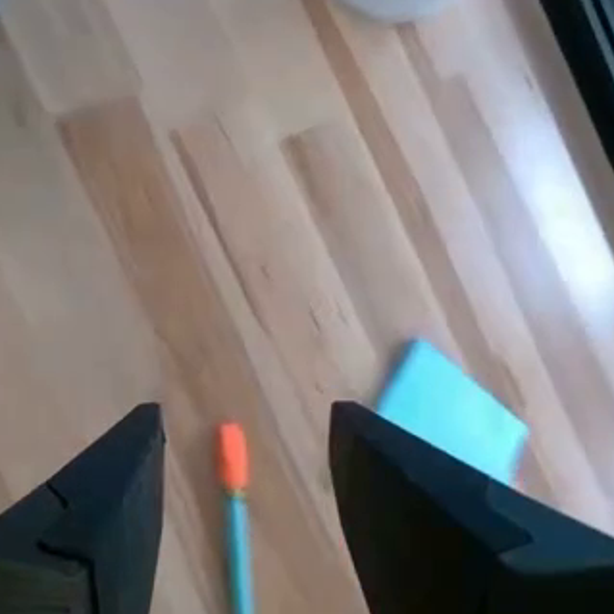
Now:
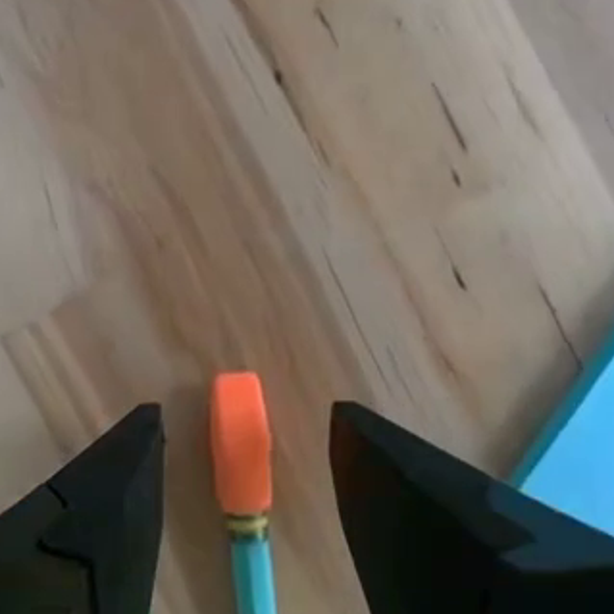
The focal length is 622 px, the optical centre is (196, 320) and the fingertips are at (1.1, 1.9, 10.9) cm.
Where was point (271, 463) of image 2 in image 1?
[241, 464]
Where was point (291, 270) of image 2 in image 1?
[248, 376]
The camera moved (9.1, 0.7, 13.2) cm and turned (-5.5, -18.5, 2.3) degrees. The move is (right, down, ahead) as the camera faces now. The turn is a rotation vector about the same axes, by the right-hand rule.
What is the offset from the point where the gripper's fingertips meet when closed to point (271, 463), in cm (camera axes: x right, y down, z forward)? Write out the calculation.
Match in image 1: (241, 464)
Lens distortion: small
Without the rotation = (241, 464) rotated by (5.5, 18.5, -2.3) degrees = (458, 405)
Shift in x = 458 - 271 = 187 px
Pixels from centre = 458 - 196 = 262 px
Depth = (focal length × move right - pixels from centre × move ahead) / shift = (622 × 9.1 - 262 × 13.2) / 187 = (5660.2 - 3458.4) / 187 = 2201.8 / 187 = 11.8 cm
Right of the camera = (x - centre x) × depth / focal length = (271 - 196) × 11.8 / 622 = 1.4 cm
Down from the camera = (y - centre y) × depth / focal length = (463 - 320) × 11.8 / 622 = 2.7 cm
Offset = (right, down, depth) - fingertips = (1.4, 2.7, 11.8) - (1.1, 1.9, 10.9) = (0.3, 0.8, 0.9) cm
Would the fingertips close on that exact spot? maybe
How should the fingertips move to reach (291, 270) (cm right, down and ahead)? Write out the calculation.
Match in image 1: (248, 376)
Lens distortion: small
Without the rotation = (248, 376) rotated by (5.5, 18.5, -2.3) degrees = (464, 311)
Shift in x = 464 - 291 = 173 px
Pixels from centre = 464 - 196 = 268 px
Depth = (focal length × move right - pixels from centre × move ahead) / shift = (622 × 9.1 - 268 × 13.2) / 173 = (5660.2 - 3537.6) / 173 = 2122.6 / 173 = 12.3 cm
Right of the camera = (x - centre x) × depth / focal length = (291 - 196) × 12.3 / 622 = 1.9 cm
Down from the camera = (y - centre y) × depth / focal length = (270 - 320) × 12.3 / 622 = -1.0 cm
Offset = (right, down, depth) - fingertips = (1.9, -1.0, 12.3) - (1.1, 1.9, 10.9) = (0.8, -2.9, 1.4) cm
Would the fingertips close on that exact spot? no
